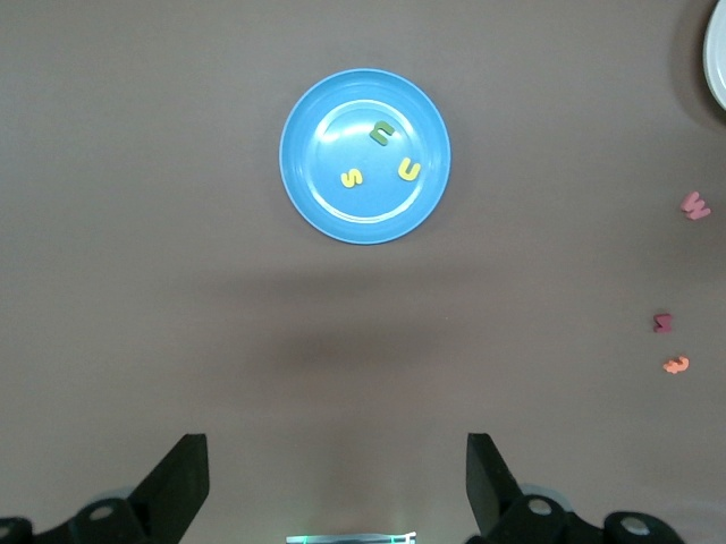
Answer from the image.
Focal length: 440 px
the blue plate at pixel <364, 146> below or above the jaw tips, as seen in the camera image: above
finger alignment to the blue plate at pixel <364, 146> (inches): right by 0 and up by 7
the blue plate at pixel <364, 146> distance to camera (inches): 21
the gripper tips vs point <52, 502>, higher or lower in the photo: higher
